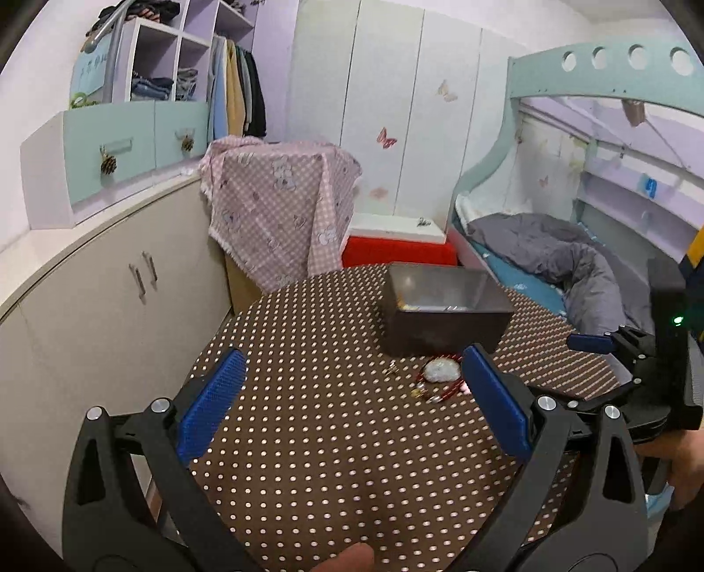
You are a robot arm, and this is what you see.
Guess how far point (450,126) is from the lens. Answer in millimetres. 1447 mm.
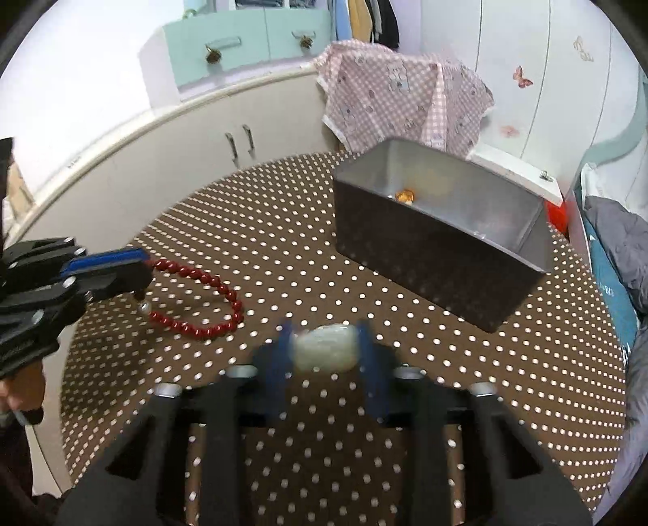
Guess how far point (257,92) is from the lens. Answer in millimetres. 645 mm.
